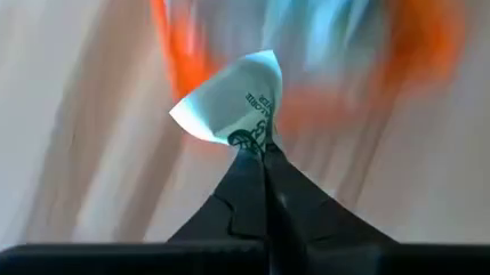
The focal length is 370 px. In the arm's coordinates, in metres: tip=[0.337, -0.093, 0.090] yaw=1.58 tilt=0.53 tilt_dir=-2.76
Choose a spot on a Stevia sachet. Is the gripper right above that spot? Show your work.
Stevia sachet: at (239, 103)
Where the gripper would land: (285, 164)
Offset right in the image ≈ -0.008 m
Offset up in the image ≈ 0.020 m
Image right, in the arm's axes = (cos(yaw), sin(yaw)) = (cos(1.58), sin(1.58)) = (-0.009, 1.000)
Image up, in the arm's axes = (-sin(yaw), cos(yaw)) = (-1.000, -0.009)
Move = offset right * image right + offset up * image up = -0.008 * (-0.009, 1.000) + 0.020 * (-1.000, -0.009) = (-0.020, -0.008) m
New position = tip + move = (0.337, -0.093) + (-0.020, -0.008) = (0.317, -0.101) m
Length of the move = sqrt((-0.020)^2 + (-0.008)^2) = 0.022 m
Lined up (within 0.02 m)? 0.022 >= 0.02, so no
